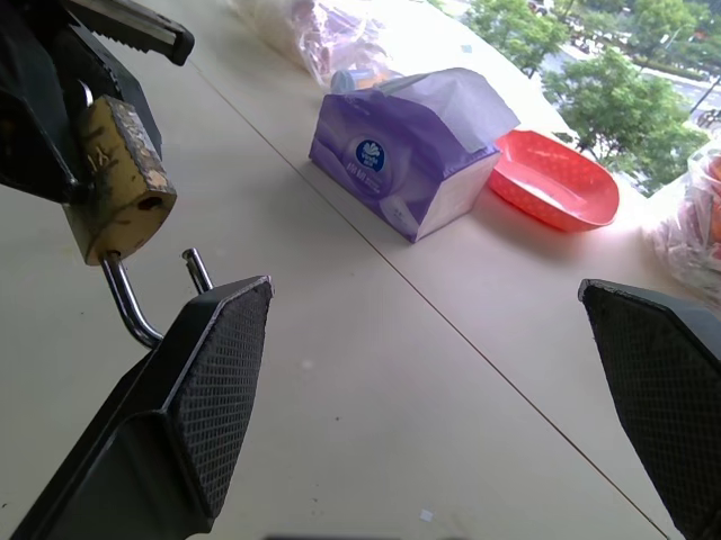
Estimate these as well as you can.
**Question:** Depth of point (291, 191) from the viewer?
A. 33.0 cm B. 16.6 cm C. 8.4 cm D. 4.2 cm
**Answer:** A

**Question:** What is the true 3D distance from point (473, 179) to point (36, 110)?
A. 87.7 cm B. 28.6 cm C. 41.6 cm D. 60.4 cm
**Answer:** B

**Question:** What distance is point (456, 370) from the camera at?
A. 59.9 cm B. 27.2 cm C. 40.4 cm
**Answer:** B

